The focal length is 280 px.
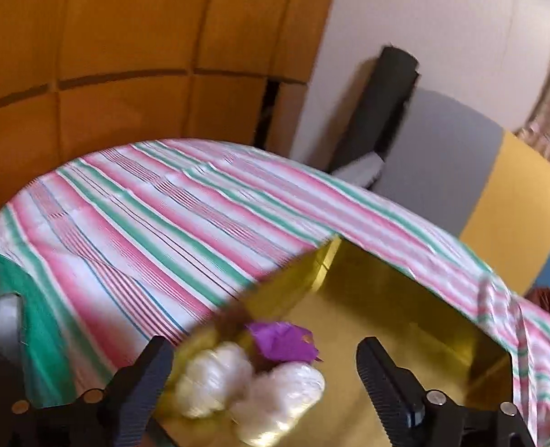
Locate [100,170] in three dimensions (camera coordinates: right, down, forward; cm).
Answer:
(-30.9, -10.6, 42.6)

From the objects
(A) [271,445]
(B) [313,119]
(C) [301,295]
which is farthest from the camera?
(B) [313,119]

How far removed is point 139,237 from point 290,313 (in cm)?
19.6

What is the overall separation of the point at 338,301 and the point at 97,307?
252 millimetres

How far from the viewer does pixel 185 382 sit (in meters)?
0.155

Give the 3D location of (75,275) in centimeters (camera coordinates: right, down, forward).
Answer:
(-19.9, 4.6, 22.3)

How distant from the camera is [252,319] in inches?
9.06

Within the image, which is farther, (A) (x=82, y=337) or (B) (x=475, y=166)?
(B) (x=475, y=166)

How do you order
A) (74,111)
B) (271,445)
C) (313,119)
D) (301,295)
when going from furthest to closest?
(313,119)
(74,111)
(301,295)
(271,445)

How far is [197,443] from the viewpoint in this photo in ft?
0.468

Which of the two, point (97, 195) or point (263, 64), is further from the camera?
point (263, 64)

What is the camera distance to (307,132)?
1373 millimetres

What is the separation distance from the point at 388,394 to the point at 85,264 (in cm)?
28.6

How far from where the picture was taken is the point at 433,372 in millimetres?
236

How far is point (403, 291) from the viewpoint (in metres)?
0.292

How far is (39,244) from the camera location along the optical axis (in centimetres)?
24.6

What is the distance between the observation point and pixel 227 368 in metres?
0.165

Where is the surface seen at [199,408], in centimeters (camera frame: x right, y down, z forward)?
(-4.7, 11.3, 14.1)

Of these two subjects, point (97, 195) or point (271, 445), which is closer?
point (271, 445)

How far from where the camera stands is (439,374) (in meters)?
0.235

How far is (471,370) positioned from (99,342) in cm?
40.4

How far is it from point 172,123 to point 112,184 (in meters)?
0.376

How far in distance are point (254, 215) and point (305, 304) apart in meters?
0.169
